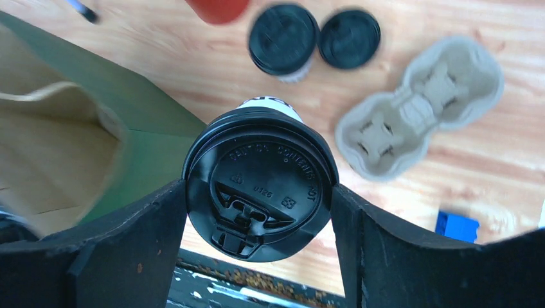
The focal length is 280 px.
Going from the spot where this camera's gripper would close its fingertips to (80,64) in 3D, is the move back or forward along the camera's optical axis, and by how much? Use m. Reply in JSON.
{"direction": "forward", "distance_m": 0.123}

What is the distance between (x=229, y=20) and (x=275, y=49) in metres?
0.171

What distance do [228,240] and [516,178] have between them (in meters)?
0.458

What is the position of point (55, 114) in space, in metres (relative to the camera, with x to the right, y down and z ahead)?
(-0.297, -0.053, 0.378)

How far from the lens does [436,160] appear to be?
0.417 metres

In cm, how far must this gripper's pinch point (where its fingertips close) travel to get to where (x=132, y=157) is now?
14.1

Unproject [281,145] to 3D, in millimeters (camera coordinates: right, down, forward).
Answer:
(6, -3, 133)

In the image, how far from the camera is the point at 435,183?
1.369 feet

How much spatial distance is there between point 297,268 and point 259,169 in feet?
1.209

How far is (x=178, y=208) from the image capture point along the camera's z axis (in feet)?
0.421

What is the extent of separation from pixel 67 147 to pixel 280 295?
0.389m

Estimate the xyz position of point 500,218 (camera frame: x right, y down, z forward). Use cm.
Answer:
(34.1, 9.8, 40.3)

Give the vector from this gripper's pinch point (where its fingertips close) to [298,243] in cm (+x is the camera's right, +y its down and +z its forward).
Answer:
(2.2, 3.2, 0.1)

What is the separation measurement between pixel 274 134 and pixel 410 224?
70mm

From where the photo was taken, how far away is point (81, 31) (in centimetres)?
51.6

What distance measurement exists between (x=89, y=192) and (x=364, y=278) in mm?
301

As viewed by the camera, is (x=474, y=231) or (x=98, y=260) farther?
(x=474, y=231)

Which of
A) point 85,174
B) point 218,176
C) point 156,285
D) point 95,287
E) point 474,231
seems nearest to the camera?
point 95,287

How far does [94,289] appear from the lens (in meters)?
0.069

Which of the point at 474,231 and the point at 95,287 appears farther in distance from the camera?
the point at 474,231

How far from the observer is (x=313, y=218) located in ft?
0.475

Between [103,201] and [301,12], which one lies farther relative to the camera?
[301,12]

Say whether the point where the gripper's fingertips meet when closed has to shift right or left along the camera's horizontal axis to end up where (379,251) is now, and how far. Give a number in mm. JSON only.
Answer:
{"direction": "right", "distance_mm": 37}

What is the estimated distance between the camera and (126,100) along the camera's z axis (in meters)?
0.276

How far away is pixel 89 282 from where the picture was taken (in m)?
0.067

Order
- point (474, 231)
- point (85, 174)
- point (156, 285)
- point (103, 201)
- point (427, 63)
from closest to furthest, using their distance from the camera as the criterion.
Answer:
point (156, 285)
point (103, 201)
point (85, 174)
point (427, 63)
point (474, 231)

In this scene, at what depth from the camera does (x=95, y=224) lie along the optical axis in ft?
0.284
